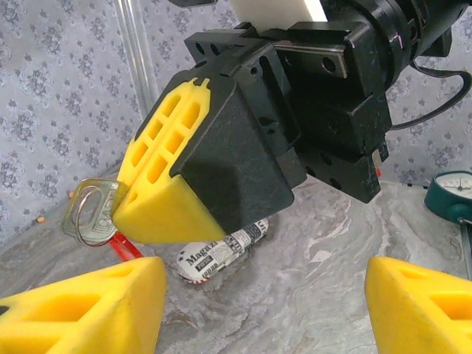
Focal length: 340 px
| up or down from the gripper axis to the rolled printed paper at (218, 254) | down |
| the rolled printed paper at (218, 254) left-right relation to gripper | left |
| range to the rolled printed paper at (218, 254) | 48.4cm |
